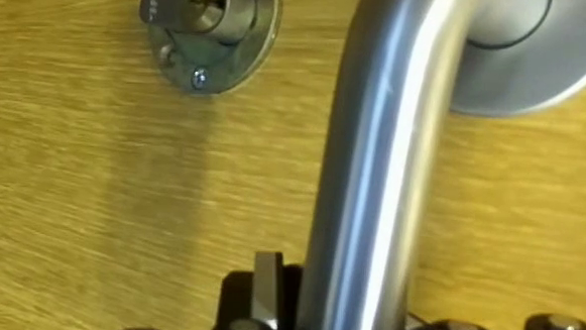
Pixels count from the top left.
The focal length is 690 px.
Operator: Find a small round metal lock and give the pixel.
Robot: [220, 11]
